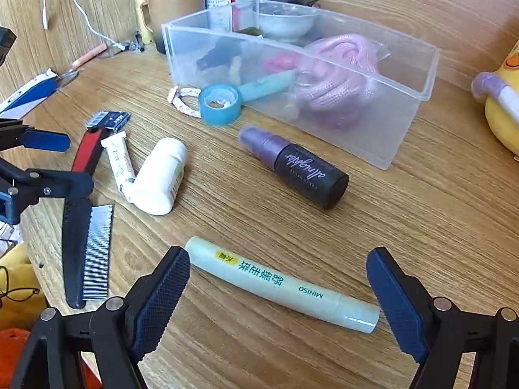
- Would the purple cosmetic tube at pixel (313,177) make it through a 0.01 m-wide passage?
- nope
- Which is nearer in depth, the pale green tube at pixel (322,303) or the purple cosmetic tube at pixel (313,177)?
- the pale green tube
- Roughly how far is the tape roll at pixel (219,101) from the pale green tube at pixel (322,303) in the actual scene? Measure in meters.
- 0.191 m
